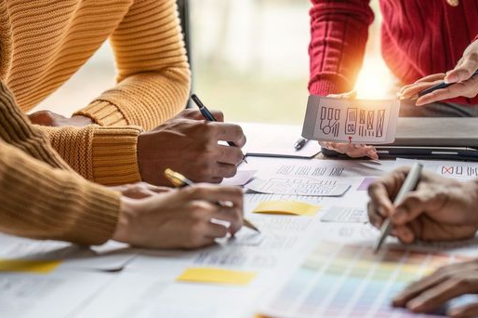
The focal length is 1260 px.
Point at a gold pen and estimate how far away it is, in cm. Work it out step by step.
Pixel: (188, 182)
Endpoints: (165, 170), (260, 231)
Size in pixels = √((260 - 165)² + (231 - 170)²) = 113 px
Physical size ≈ 12.3 cm
Distance = focal length · physical size / size in pixels = 1260 · 12.3 / 113 = 137.2 cm
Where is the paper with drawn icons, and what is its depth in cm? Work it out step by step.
Pixel: (351, 120)
Endpoints: (304, 119), (396, 121)
Size in pixels = √((396 - 304)² + (121 - 119)²) = 92 px
Physical size ≈ 11.4 cm
Distance = focal length · physical size / size in pixels = 1260 · 11.4 / 92 = 156.1 cm
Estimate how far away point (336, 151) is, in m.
1.60
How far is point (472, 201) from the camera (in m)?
1.28
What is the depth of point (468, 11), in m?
1.78
